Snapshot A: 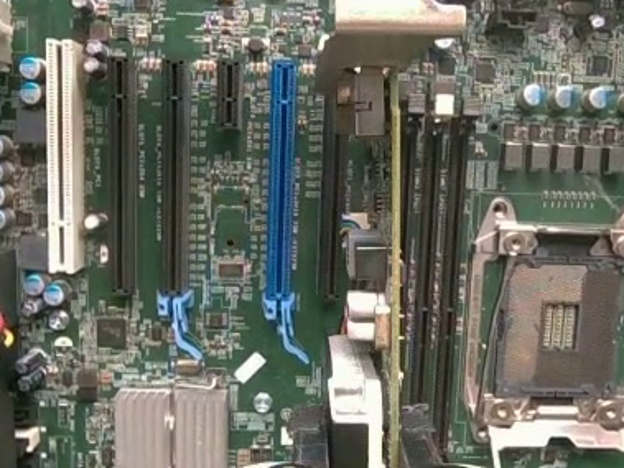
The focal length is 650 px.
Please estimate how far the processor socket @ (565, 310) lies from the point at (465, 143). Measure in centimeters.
8 cm
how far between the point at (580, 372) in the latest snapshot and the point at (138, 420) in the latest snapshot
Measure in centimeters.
18 cm
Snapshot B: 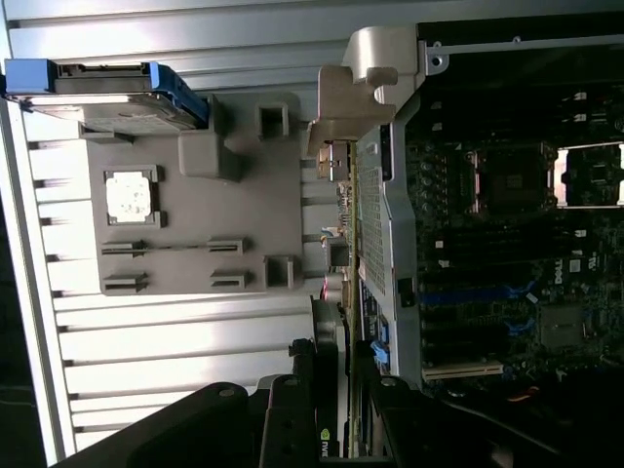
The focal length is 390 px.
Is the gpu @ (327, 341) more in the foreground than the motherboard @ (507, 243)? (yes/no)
yes
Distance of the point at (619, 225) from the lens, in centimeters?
40 cm
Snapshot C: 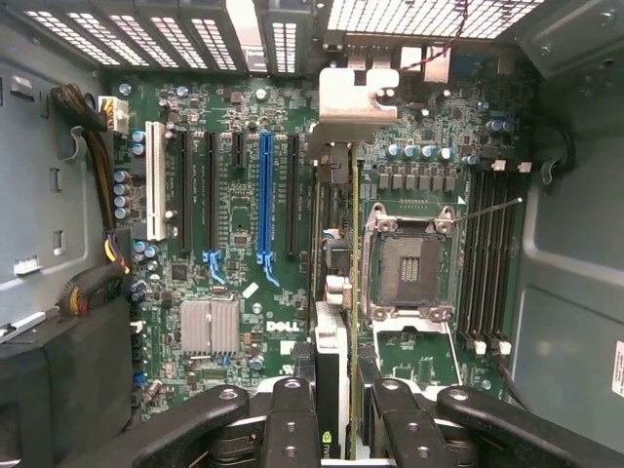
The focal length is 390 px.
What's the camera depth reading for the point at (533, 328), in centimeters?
30 cm
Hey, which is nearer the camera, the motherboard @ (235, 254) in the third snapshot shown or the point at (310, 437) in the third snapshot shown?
the point at (310, 437) in the third snapshot shown
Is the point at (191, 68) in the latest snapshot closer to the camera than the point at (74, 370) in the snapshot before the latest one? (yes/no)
yes
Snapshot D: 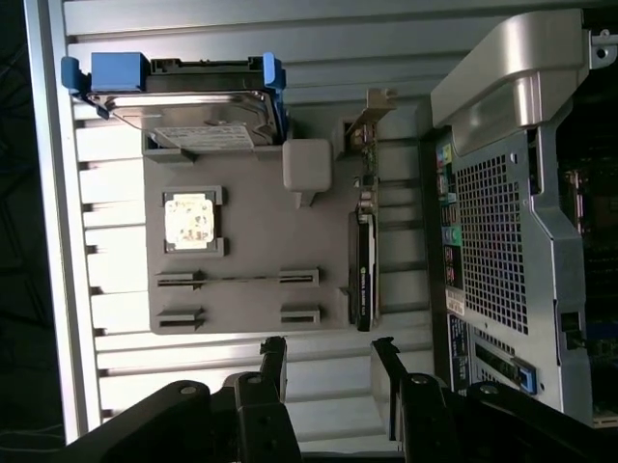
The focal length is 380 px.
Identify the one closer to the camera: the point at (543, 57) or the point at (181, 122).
the point at (543, 57)
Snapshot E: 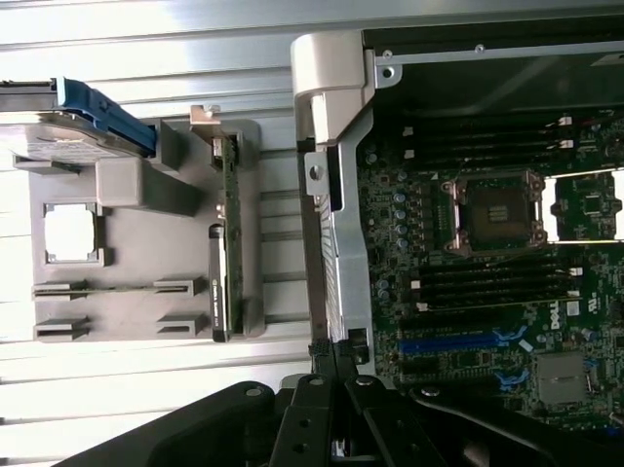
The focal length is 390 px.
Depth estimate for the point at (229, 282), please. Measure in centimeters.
29 cm
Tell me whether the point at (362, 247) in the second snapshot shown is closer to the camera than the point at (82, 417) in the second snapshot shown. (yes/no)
yes
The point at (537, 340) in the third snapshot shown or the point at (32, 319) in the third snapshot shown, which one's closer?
the point at (32, 319) in the third snapshot shown
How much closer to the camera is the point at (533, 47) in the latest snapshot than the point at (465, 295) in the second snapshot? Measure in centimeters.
20 cm
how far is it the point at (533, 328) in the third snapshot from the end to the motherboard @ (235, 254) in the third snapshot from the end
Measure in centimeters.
24 cm
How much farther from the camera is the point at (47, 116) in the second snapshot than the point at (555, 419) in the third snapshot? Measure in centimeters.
13 cm
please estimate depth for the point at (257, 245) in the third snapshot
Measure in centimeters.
30 cm
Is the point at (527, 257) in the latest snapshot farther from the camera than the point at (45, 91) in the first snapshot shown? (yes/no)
yes
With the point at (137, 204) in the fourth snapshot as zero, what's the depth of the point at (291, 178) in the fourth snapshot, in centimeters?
-14 cm
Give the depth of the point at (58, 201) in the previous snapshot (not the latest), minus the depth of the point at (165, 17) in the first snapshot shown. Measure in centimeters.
11 cm
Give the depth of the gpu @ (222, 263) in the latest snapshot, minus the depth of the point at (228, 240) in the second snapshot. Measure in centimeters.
-10 cm
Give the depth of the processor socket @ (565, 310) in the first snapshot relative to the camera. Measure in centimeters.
26 cm
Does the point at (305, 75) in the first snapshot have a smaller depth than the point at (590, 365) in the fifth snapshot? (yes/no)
yes
